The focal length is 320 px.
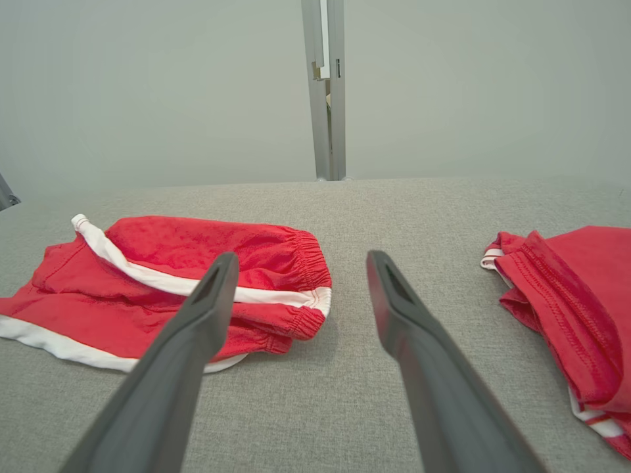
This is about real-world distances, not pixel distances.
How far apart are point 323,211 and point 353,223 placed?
50mm

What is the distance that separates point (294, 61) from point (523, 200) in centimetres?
50.7

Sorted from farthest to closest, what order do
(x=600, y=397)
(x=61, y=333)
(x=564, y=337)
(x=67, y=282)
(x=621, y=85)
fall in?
(x=621, y=85) > (x=67, y=282) > (x=61, y=333) > (x=564, y=337) > (x=600, y=397)

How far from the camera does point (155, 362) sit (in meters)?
0.065

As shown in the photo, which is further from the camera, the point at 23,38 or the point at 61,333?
the point at 23,38

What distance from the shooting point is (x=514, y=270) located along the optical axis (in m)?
0.266

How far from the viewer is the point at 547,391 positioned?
0.217m

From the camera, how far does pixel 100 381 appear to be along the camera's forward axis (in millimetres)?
239

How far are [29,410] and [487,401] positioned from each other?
0.317 meters

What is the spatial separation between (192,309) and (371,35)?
27.58 inches

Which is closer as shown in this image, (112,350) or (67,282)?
(112,350)

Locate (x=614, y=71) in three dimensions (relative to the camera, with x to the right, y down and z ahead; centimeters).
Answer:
(55.3, -30.4, 61.2)

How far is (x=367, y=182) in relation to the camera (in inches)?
19.77

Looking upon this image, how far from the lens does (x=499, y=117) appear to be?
2.253 feet

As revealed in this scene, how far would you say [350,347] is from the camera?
250mm

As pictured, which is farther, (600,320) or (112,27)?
(112,27)

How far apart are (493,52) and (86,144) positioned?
0.976 m

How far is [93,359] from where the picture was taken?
0.796 ft

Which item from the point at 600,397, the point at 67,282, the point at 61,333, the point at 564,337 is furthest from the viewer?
the point at 67,282

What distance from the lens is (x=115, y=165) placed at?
0.850m

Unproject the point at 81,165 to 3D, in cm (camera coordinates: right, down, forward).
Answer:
(-66.3, -20.1, 86.1)

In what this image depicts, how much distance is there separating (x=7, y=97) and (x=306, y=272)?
40.80 inches

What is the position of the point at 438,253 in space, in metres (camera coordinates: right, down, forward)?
(0.120, 0.017, 0.329)
